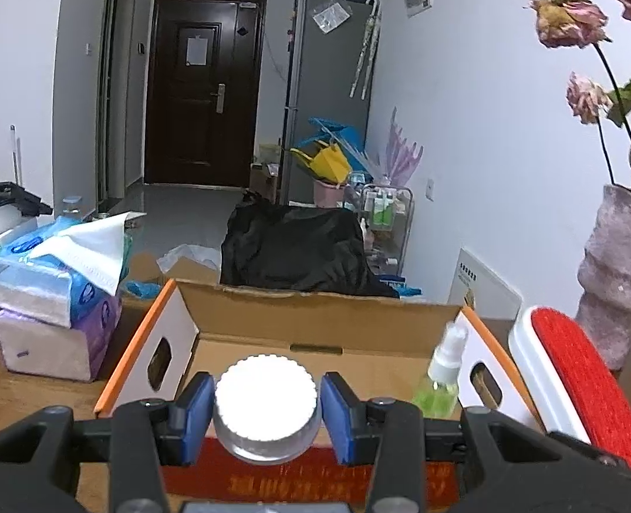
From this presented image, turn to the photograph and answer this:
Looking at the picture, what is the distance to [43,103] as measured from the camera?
2.10 metres

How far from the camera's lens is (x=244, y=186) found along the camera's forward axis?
15.170 feet

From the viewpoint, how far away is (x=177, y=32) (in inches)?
156.34

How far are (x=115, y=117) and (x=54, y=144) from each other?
4.414 ft

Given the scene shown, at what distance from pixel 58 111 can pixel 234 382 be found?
274.5cm

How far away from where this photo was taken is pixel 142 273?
71.79 inches

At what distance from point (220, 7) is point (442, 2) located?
3.09 meters

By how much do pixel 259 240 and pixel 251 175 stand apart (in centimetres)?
302.1

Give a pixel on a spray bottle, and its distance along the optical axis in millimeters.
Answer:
[443,375], 289 millimeters

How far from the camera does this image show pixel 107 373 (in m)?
0.38

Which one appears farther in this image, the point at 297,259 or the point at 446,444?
the point at 297,259

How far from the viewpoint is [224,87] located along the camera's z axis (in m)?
4.26

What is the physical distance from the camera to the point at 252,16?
13.230 ft

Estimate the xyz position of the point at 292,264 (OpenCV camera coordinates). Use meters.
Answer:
(-0.078, 0.027, 1.507)

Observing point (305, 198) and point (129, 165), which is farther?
point (129, 165)

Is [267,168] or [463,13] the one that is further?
[267,168]

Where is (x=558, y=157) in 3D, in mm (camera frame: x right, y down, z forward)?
(639, -260, 1002)

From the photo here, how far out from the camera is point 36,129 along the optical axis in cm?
213.6
